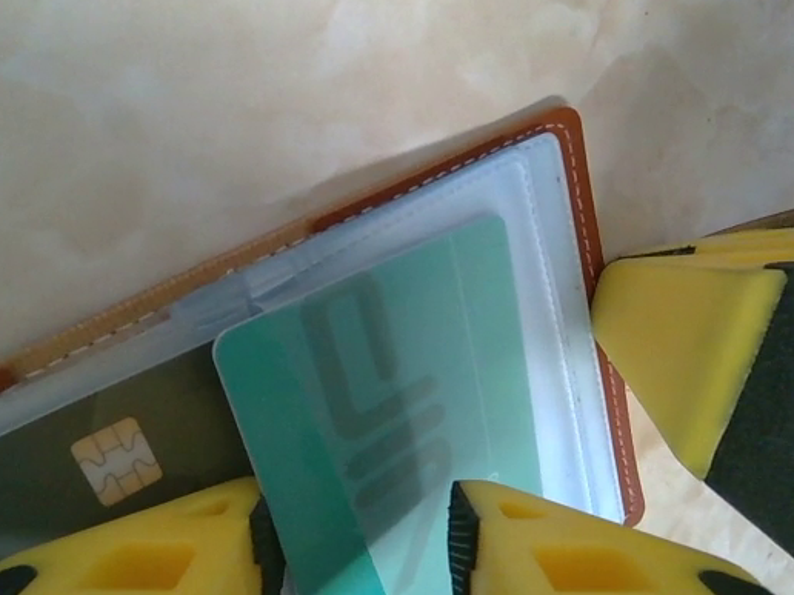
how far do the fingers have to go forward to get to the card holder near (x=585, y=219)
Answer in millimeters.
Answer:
For the fingertips to be even with the card holder near (x=585, y=219), the arm must advance 48 mm.
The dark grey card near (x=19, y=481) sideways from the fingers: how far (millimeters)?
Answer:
The off-center distance of the dark grey card near (x=19, y=481) from the gripper centerline is 45 mm left.
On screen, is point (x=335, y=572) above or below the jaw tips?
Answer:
In the image, point (x=335, y=572) is below the jaw tips.
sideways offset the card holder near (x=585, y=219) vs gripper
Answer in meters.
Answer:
The lateral move that lines the hand up with the card holder near (x=585, y=219) is 0.044 m right.
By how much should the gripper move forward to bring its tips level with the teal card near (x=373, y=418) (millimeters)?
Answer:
Projected onto the approach axis, the distance from the fingertips to the teal card near (x=373, y=418) comes to 7 mm.
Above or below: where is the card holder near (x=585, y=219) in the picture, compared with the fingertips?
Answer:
The card holder near (x=585, y=219) appears above the fingertips in the picture.
